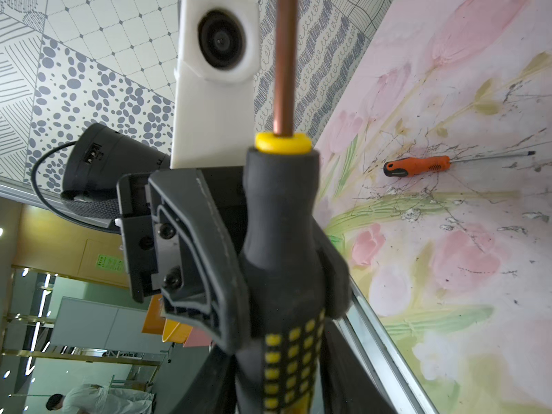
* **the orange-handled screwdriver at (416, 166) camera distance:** 31.0 centimetres
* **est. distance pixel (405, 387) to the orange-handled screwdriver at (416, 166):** 24.8 centimetres
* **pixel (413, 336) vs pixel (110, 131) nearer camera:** Pixel (110, 131)
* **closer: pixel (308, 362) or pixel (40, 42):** Pixel (308, 362)
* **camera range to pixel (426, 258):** 28.3 centimetres
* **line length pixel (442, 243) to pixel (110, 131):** 34.8 centimetres
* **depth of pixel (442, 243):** 27.1 centimetres
